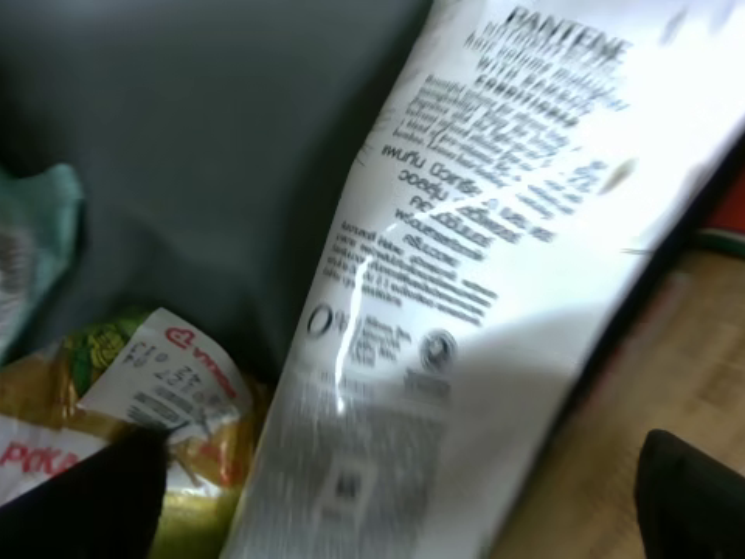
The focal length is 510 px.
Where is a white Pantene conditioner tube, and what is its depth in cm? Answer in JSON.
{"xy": [571, 107], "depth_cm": 9.0}
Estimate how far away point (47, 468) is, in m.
0.091
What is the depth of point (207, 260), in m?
0.125
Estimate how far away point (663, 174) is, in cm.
9.2
